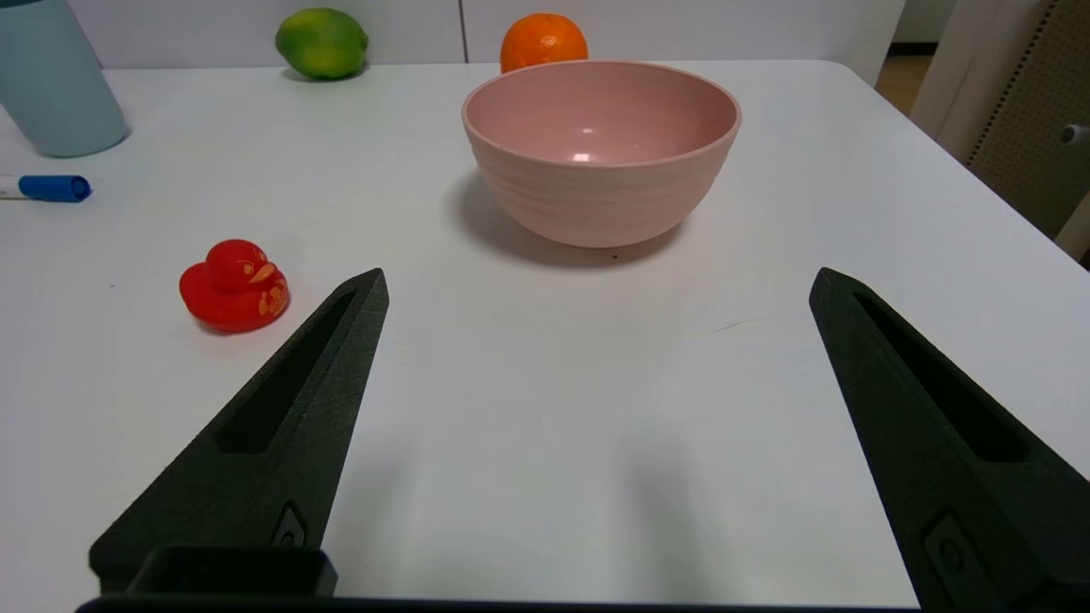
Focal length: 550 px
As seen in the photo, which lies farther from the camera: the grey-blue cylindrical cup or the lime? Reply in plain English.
Seen from the camera, of the grey-blue cylindrical cup and the lime the further one is the lime.
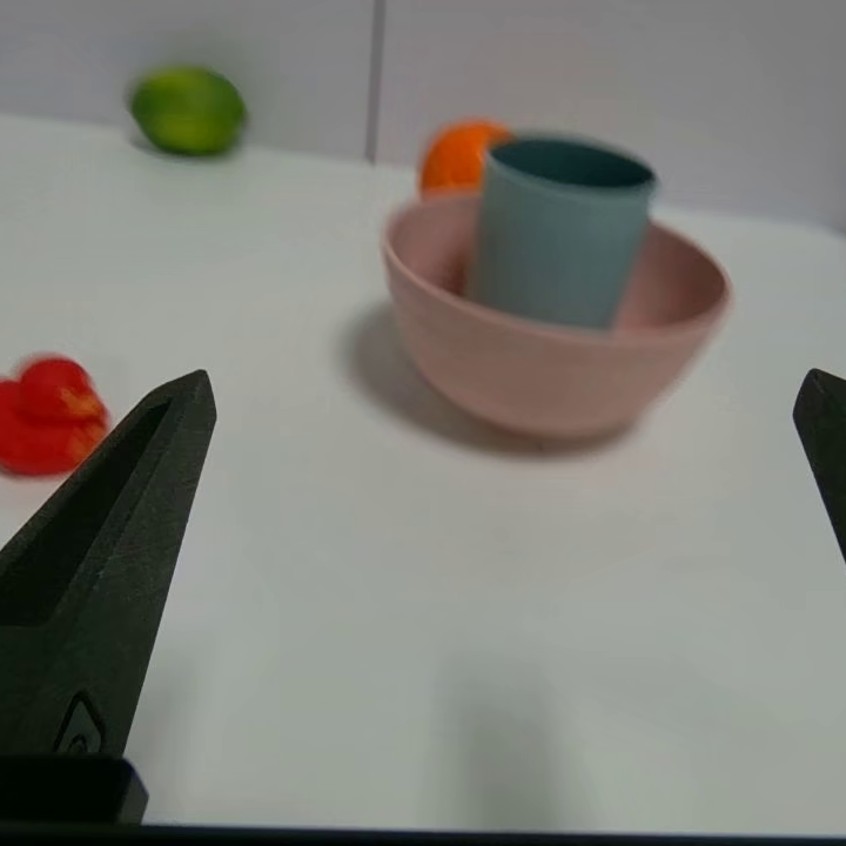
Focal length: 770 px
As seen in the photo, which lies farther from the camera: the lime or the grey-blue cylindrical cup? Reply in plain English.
Seen from the camera, of the lime and the grey-blue cylindrical cup the further one is the lime.
